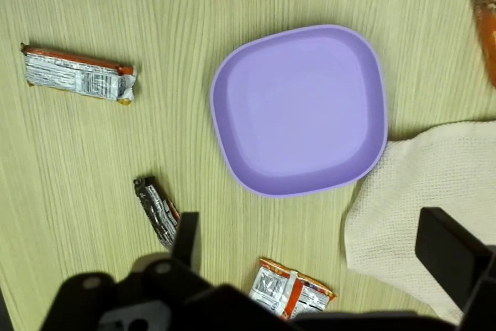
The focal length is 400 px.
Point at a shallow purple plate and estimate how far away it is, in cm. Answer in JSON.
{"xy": [299, 106], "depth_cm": 46.2}
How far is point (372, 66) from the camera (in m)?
0.421
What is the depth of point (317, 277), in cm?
56.6
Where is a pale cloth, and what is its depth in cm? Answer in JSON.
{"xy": [462, 169], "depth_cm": 48.4}
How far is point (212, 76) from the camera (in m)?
0.452
